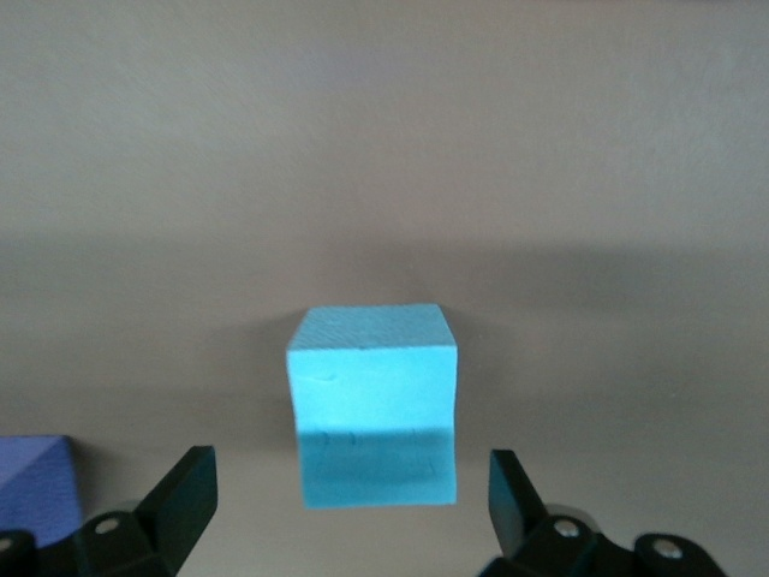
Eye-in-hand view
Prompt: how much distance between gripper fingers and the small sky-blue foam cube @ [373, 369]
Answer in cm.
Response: 3.3 cm in a straight line.

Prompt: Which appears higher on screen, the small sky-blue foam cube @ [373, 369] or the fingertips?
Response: In the picture, the small sky-blue foam cube @ [373, 369] appears higher than the fingertips.

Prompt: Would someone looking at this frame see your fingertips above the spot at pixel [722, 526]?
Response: Yes.

